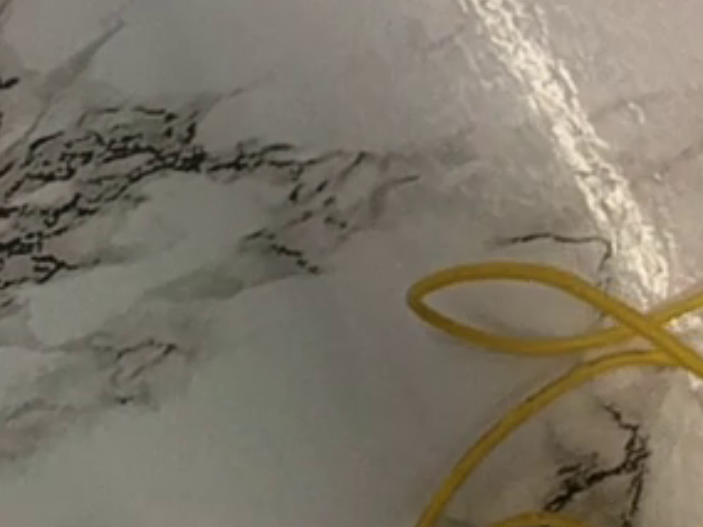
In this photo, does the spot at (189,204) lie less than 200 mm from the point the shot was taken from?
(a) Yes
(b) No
a

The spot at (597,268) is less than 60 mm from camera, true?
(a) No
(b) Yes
a

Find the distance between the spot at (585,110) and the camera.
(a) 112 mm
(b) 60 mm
a

